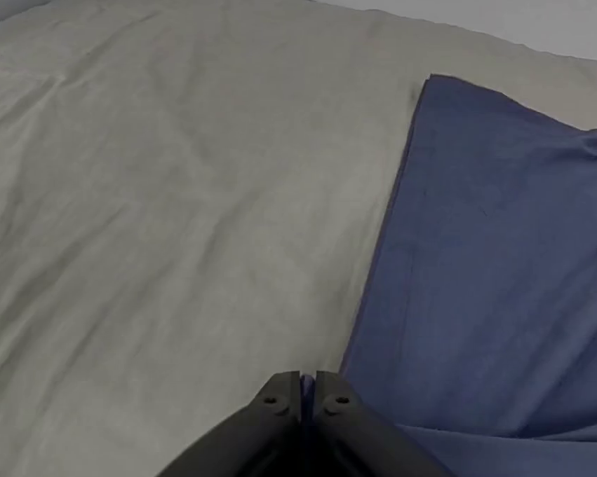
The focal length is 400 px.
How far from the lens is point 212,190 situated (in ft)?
0.910

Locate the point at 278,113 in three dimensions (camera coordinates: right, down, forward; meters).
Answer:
(-0.019, -0.117, 0.362)

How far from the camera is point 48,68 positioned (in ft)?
1.423

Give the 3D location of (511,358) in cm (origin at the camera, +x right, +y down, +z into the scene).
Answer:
(11.3, 6.6, 18.7)

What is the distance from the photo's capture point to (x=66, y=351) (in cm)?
18.0

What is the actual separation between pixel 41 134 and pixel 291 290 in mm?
288

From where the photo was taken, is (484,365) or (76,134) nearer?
(484,365)

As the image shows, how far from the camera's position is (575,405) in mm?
166

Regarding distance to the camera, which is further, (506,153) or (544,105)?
(544,105)

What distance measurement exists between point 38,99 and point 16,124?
0.054 meters

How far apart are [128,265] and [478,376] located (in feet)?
0.665

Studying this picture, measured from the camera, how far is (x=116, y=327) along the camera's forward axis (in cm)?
19.4

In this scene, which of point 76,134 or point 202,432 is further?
point 76,134

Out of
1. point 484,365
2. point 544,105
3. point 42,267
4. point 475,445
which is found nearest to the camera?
point 475,445

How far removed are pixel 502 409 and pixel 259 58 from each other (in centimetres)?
46.1

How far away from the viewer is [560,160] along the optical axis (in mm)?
322

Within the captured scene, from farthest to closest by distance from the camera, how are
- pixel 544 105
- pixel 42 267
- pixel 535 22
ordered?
1. pixel 535 22
2. pixel 544 105
3. pixel 42 267

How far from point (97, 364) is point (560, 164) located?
39.2 cm

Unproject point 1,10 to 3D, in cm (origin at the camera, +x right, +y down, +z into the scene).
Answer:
(-81.6, -59.6, 75.7)

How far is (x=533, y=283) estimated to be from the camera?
223 millimetres

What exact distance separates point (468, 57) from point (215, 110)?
463mm

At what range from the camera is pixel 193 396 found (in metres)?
0.174

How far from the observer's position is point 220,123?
0.344 metres
